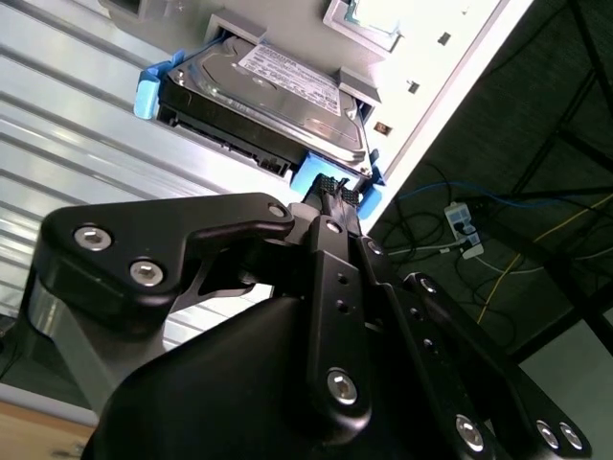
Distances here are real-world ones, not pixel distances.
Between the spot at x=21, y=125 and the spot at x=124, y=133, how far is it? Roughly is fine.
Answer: 9 centimetres
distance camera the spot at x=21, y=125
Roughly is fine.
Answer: 33 centimetres
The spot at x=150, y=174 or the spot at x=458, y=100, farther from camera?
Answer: the spot at x=150, y=174
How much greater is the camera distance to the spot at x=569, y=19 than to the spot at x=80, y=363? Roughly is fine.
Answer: 88 centimetres
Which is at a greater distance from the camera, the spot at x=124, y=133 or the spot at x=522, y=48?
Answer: the spot at x=522, y=48
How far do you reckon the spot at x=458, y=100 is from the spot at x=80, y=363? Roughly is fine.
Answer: 31 centimetres
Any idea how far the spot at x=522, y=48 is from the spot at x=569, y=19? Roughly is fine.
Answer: 12 centimetres
